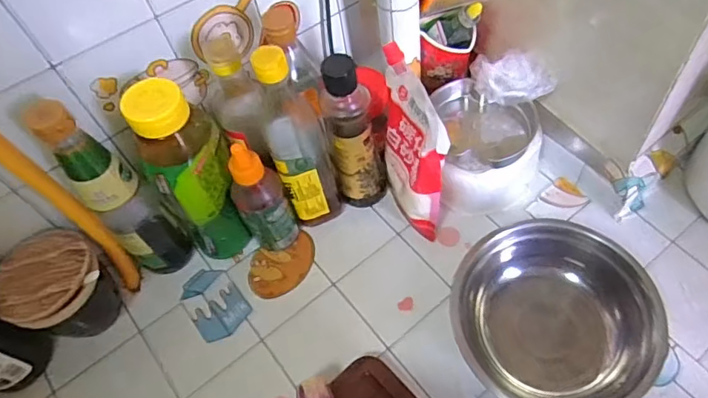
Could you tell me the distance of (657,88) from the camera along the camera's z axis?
1.598ft

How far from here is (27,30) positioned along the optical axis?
1.515 feet

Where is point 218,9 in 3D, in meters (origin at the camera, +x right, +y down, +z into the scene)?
(-0.139, -0.197, 0.555)

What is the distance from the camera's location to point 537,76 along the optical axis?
607 mm

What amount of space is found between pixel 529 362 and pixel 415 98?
0.30 metres

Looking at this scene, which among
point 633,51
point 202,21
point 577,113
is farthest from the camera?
point 577,113

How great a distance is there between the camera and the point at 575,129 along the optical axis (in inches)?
24.72

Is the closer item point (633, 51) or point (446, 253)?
point (633, 51)

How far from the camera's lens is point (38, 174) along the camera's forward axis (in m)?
0.50

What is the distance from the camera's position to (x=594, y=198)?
63.1cm

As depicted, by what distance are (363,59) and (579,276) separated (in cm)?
39.9

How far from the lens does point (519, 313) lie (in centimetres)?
56.8

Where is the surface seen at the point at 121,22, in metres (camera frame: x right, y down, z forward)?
(-0.214, -0.164, 0.506)

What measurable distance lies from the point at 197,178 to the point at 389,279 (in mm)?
243

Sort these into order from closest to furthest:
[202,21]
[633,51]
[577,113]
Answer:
[633,51], [202,21], [577,113]

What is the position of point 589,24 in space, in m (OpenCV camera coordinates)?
(0.247, -0.184, 0.529)

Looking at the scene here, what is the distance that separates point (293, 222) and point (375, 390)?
217mm

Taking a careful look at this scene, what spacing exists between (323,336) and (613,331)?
0.31 m

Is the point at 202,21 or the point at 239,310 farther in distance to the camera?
the point at 239,310

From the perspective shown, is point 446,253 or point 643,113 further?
point 446,253

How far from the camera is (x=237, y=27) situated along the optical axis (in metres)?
0.58

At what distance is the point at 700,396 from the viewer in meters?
0.51

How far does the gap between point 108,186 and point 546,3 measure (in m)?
0.49
